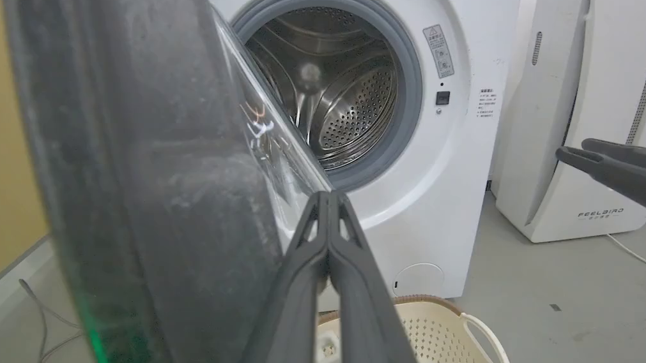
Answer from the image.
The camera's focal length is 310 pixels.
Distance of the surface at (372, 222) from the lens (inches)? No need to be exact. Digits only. 23
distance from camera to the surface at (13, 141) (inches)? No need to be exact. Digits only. 34
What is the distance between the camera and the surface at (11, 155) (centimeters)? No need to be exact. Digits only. 86
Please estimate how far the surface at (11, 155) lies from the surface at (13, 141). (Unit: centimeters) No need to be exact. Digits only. 4
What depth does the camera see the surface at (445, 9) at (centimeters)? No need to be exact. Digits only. 45
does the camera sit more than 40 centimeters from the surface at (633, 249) yes
